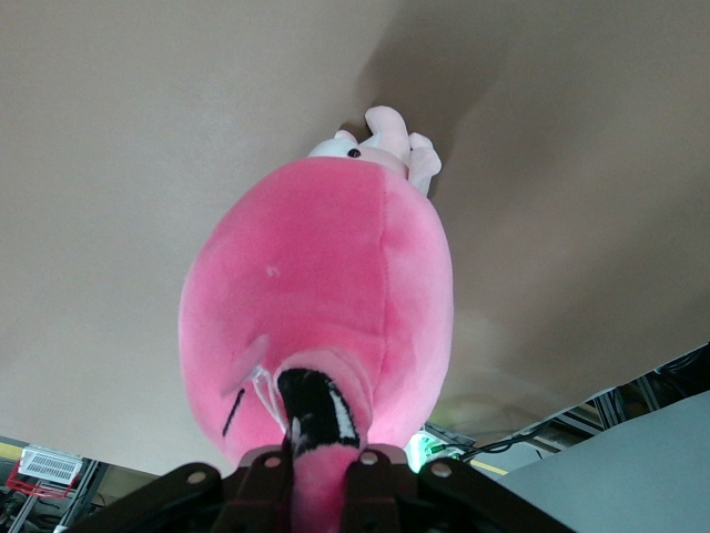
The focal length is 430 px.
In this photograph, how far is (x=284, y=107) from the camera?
479mm

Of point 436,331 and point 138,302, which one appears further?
point 138,302

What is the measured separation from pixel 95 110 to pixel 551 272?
0.631m

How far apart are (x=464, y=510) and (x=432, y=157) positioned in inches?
12.26

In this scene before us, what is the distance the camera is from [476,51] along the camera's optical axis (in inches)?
16.78

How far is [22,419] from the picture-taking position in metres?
1.087

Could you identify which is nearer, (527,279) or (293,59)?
(293,59)

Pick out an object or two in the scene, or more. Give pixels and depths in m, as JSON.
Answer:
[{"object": "toy", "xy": [334, 279], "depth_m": 0.160}]

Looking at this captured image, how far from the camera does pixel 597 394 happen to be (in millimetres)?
828

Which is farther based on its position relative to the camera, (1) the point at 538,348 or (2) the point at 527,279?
(1) the point at 538,348

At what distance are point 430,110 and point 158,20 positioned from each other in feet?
0.963

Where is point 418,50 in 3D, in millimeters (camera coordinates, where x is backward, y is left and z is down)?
(-430, -61, -219)

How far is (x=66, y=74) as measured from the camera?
1.539 ft

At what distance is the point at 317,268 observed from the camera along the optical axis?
162 mm

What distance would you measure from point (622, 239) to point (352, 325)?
1.826 feet

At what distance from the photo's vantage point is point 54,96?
48.7 centimetres

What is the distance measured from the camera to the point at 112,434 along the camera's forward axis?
1.109 m

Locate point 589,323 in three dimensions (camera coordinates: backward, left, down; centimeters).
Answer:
(-69.2, -37.6, 9.0)
